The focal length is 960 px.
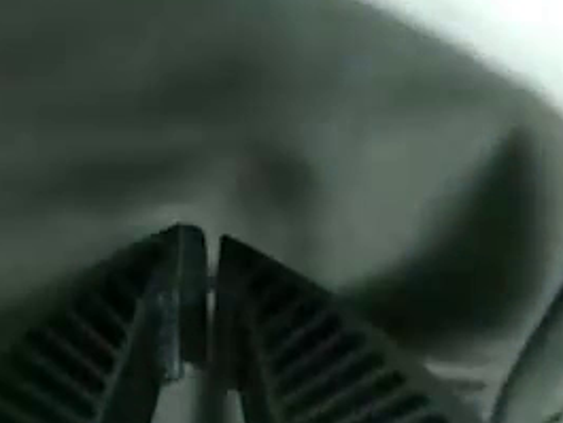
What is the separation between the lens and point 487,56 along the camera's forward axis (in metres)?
0.139

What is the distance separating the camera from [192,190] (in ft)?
0.470

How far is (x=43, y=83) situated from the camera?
13.6 centimetres

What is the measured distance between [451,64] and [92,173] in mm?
55

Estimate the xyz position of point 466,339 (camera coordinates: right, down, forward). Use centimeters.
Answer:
(2.8, 1.9, 14.7)

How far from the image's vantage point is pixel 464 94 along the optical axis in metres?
0.136

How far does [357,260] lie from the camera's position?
14.6 cm

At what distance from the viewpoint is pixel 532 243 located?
5.56 inches

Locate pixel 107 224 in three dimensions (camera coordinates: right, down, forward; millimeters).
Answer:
(-26, 2, 144)

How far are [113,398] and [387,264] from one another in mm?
56

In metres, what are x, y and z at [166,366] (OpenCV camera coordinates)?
(-0.015, 0.020, 0.125)

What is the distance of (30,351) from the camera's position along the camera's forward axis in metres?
0.106

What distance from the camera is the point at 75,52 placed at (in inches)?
5.29

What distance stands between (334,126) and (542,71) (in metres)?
0.032

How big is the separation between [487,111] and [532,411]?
0.047 metres

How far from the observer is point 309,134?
5.43 inches

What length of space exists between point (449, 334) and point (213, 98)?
50 millimetres

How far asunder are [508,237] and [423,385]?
0.046 meters
